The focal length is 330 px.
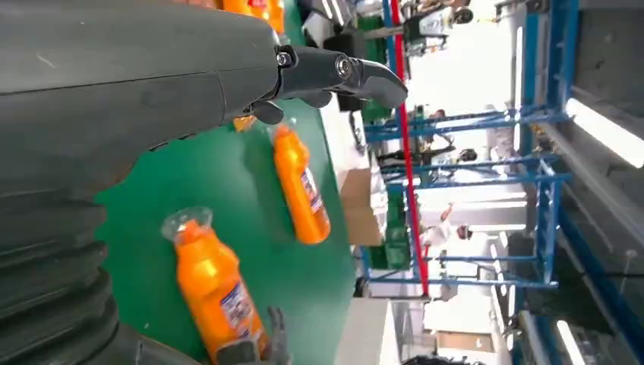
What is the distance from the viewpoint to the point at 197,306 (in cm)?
43.9

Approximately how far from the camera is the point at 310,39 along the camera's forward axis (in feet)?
3.06

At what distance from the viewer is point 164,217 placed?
0.44 m

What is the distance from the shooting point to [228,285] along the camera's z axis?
456 millimetres

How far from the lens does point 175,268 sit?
1.476 feet

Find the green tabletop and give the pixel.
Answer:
(235, 205)

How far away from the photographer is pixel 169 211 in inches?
17.60

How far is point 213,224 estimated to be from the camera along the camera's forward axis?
20.64 inches

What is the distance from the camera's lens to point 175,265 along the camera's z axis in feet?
1.48
